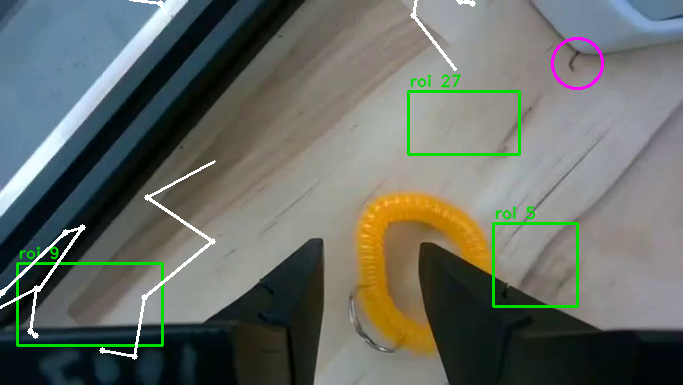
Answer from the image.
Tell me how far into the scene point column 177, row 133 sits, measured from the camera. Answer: 0.126 meters.
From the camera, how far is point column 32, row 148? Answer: 0.137 meters.
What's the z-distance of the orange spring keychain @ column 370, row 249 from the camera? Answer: 0.115 meters.
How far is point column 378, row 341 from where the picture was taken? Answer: 0.125 meters.
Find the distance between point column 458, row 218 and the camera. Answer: 0.117 meters.
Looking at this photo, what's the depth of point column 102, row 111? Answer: 0.114 meters.
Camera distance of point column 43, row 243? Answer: 0.113 meters.
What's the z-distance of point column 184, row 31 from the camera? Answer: 0.112 meters.
